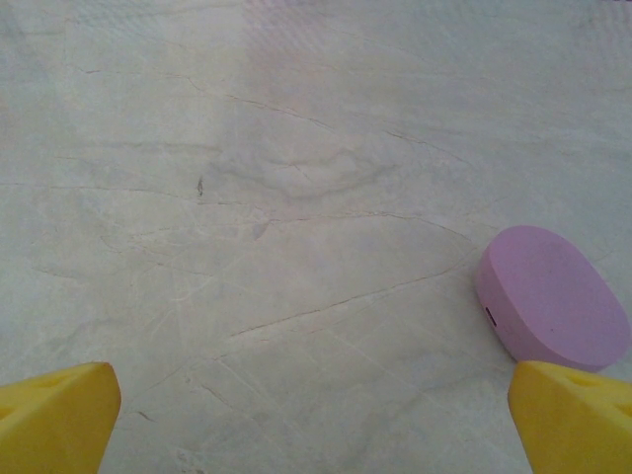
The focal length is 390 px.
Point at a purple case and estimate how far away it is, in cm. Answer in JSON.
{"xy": [553, 296], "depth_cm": 14.3}
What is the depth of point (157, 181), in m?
0.200
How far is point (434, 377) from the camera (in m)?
0.145
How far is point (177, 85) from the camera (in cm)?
25.2
